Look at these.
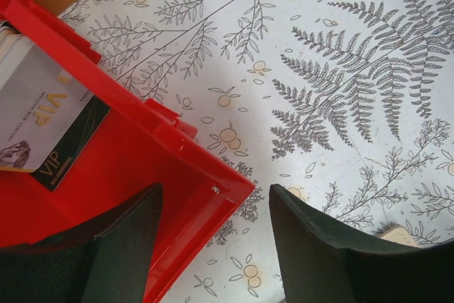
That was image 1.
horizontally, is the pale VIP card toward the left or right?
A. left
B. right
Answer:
A.
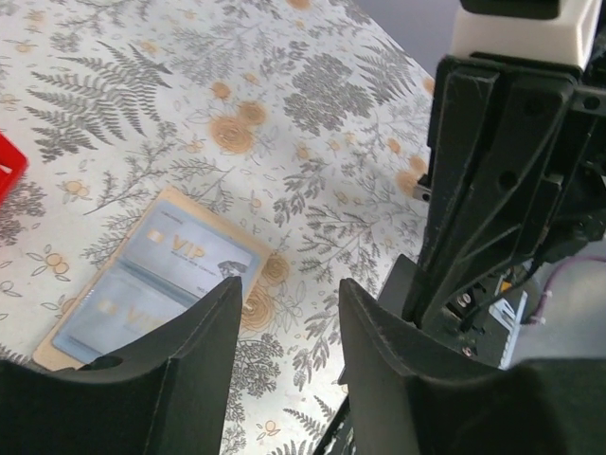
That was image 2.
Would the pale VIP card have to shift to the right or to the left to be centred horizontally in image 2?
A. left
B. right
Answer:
B.
